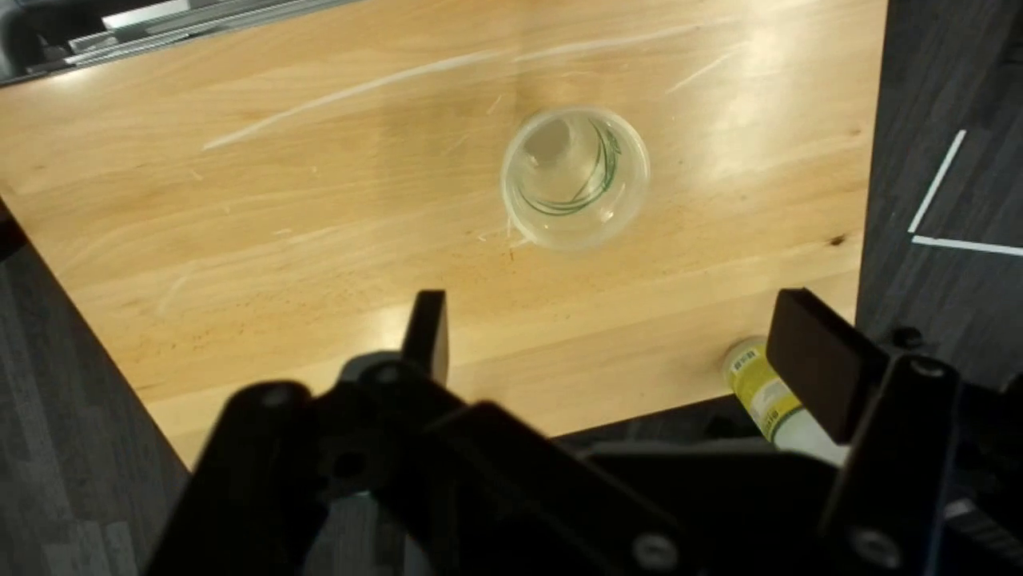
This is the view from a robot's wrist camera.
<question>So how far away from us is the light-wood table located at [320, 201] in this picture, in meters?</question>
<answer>Its depth is about 0.489 m.</answer>
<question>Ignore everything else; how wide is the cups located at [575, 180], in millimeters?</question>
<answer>Close to 119 mm.</answer>
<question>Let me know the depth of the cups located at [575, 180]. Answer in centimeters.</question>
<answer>Depth: 50.0 cm.</answer>
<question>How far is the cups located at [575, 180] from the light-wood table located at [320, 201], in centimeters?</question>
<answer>The distance is about 21.5 cm.</answer>
